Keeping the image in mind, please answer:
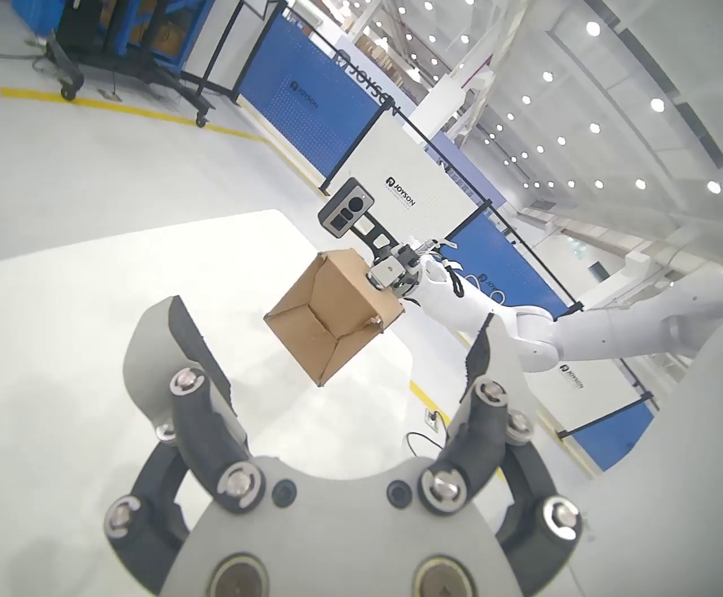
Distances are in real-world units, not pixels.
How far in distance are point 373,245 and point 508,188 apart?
754.1cm

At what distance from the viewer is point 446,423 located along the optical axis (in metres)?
1.813

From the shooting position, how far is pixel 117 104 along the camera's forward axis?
1.567 meters

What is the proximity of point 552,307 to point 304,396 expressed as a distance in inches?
133.86

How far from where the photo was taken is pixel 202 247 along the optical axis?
484 mm

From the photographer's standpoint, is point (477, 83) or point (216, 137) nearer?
point (216, 137)

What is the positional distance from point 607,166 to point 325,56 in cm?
580.0

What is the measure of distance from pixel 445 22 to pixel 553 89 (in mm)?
2457

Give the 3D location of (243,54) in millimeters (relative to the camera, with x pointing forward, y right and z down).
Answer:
(2727, -1093, -2660)

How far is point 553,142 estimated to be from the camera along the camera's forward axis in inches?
218.55

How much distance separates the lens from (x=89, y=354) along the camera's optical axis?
0.275m

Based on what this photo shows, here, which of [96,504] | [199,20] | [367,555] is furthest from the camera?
[199,20]

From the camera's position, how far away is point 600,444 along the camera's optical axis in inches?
115.36

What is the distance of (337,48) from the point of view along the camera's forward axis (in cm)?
267.5

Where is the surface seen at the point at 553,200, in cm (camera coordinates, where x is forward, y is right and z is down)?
(613.7, 490.6, -242.9)

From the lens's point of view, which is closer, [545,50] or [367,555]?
[367,555]

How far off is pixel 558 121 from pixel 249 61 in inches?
234.25

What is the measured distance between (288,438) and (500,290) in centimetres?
318.3

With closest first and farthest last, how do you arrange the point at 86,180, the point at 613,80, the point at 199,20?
the point at 86,180 → the point at 199,20 → the point at 613,80

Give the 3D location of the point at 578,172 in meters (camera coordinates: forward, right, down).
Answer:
(5.636, 5.155, -2.886)

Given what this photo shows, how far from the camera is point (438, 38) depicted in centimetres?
502.8

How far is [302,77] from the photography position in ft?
9.046

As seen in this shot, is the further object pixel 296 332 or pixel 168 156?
pixel 168 156
